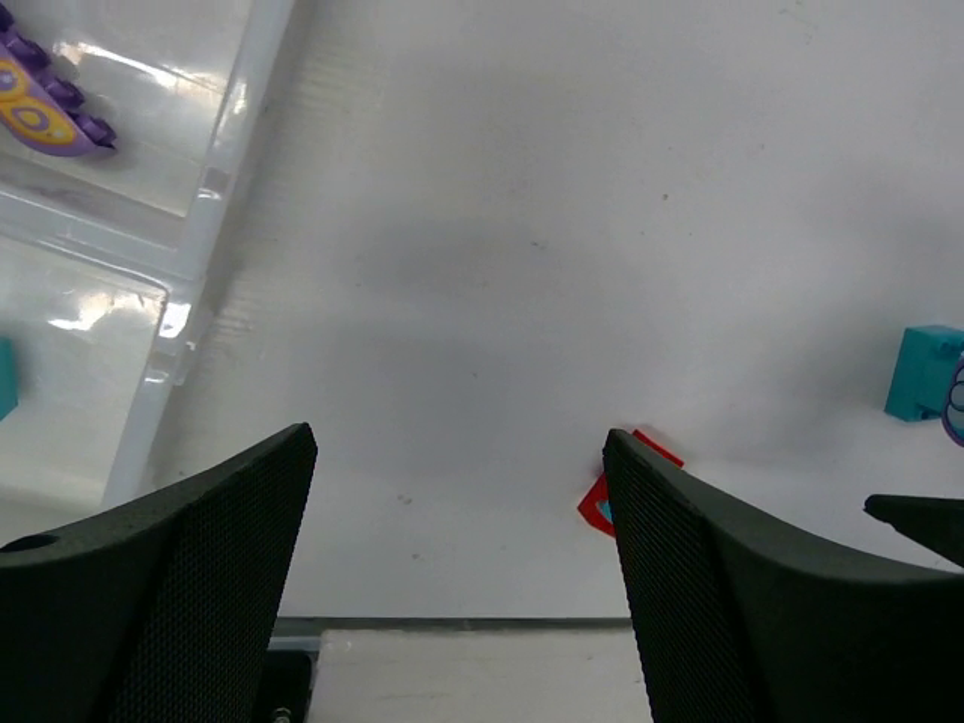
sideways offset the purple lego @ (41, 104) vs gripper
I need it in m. 0.151 m left
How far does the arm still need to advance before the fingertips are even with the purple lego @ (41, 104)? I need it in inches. 4.7 in
